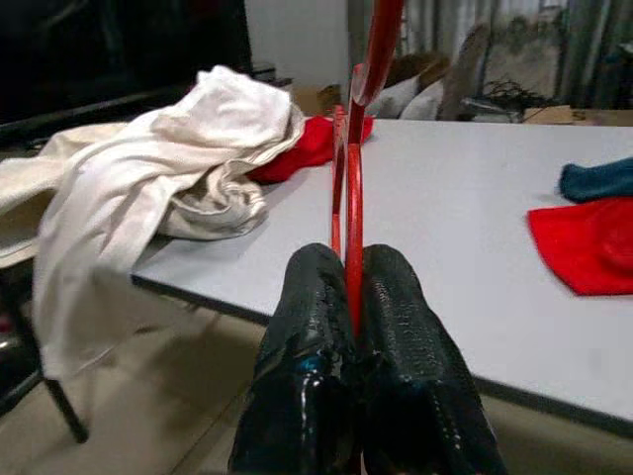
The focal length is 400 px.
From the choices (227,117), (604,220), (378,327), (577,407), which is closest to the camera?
(378,327)

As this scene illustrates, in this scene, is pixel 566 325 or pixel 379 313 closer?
pixel 379 313

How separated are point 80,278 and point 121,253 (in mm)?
58

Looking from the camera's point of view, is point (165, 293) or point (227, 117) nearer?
point (165, 293)

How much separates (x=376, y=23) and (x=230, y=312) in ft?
1.046

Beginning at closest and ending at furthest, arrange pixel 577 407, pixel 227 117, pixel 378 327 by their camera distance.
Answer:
pixel 378 327
pixel 577 407
pixel 227 117

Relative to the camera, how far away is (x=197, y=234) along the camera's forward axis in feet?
1.470

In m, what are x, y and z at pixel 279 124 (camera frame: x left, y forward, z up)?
(0.058, 0.629, 0.171)

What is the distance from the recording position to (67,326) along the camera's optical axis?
44.9 cm

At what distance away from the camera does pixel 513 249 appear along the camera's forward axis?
15.06 inches

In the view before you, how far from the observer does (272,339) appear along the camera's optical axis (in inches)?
2.54

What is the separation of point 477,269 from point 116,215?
1.210ft

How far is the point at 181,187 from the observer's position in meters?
0.473

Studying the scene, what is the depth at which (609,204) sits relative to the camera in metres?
0.408

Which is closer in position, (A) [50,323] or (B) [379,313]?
(B) [379,313]

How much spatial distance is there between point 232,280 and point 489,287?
224mm

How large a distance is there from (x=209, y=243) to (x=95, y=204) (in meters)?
0.125

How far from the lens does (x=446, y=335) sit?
2.65 inches

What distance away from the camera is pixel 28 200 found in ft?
1.499

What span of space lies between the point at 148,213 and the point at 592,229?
44.6 centimetres

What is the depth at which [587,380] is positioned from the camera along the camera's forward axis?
0.799 ft

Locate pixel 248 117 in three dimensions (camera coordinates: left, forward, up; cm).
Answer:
(9.9, 58.4, 17.0)

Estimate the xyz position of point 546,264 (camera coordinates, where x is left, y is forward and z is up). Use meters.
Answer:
(-0.203, 0.356, -0.027)
